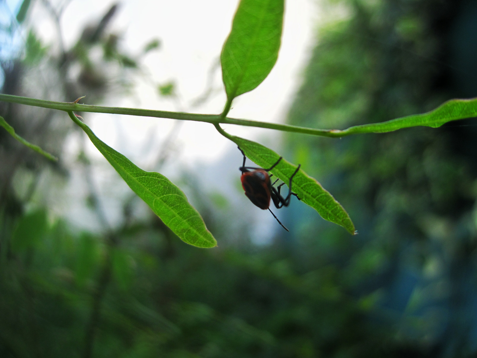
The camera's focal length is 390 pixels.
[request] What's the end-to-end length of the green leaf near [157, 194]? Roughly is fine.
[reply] 3 centimeters
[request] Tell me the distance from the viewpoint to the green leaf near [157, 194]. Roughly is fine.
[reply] 6 centimeters
